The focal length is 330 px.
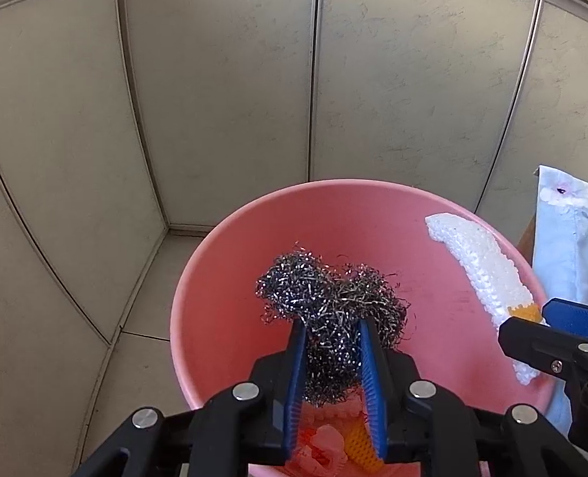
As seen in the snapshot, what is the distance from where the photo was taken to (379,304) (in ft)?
0.406

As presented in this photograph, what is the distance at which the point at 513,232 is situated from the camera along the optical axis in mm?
734

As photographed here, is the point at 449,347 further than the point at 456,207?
Yes

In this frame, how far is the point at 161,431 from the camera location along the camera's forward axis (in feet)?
0.209

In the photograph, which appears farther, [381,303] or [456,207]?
[456,207]

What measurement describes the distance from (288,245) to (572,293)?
0.218 meters

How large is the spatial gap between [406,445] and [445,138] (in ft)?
2.142

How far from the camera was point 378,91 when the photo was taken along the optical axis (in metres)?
0.557

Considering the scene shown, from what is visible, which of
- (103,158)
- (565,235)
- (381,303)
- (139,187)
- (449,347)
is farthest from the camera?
(139,187)

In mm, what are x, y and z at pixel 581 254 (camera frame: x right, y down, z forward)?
(228, 12, 193)

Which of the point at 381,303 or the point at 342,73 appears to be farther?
the point at 342,73

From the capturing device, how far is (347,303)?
11.7cm

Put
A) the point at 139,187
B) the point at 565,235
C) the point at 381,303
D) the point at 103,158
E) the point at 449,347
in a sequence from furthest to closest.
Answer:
1. the point at 139,187
2. the point at 103,158
3. the point at 449,347
4. the point at 565,235
5. the point at 381,303

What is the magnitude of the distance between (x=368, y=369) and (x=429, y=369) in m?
0.254

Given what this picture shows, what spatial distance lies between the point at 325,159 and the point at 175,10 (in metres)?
0.435

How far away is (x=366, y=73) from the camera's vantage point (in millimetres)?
538

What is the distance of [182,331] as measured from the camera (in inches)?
6.18

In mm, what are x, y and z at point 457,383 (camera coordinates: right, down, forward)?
(138, 126, 242)

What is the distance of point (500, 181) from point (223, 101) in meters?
0.623

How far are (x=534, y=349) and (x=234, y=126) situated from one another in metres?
0.648

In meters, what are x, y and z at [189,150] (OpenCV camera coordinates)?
(-0.234, -0.192, 0.697)

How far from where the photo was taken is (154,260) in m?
0.811

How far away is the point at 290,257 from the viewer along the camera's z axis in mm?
131
